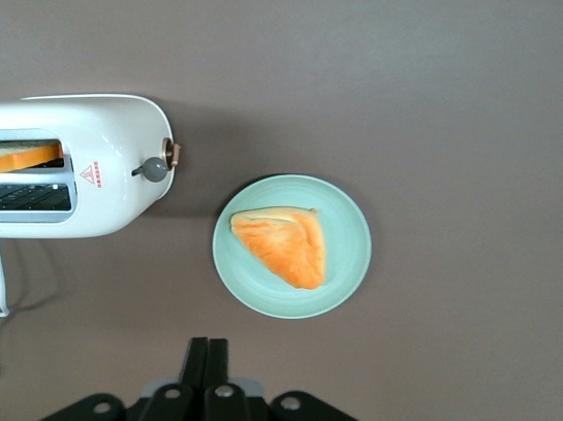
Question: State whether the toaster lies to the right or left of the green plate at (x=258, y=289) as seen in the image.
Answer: left

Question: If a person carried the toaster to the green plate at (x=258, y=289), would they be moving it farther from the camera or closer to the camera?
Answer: farther

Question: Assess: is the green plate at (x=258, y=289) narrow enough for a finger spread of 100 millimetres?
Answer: no

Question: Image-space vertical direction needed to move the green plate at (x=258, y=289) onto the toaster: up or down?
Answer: up

